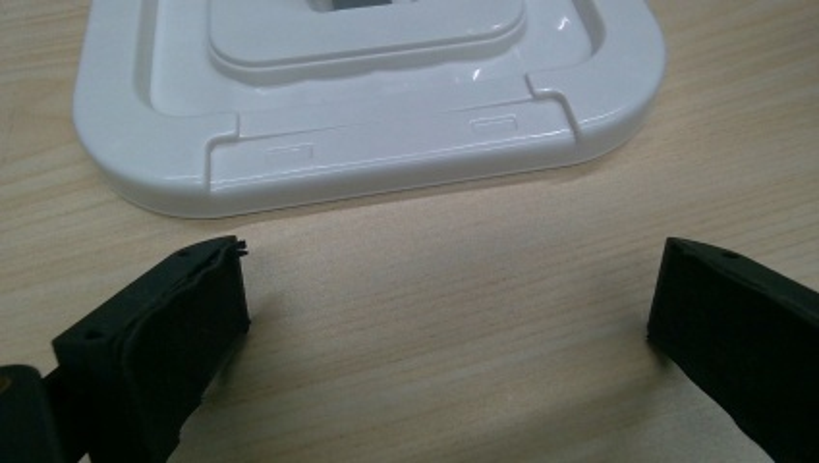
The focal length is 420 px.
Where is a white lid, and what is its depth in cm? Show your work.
Pixel: (259, 105)
Edges: (76, 108), (646, 108)
Span in pixels = 646 - 76 = 570 px
Real span ≈ 15.5 cm
Depth = focal length * real span / span in pixels = 420 * 15.5 / 570 = 11.4 cm
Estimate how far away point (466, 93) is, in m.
0.117
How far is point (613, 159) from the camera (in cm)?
12.0
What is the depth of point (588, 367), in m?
0.096
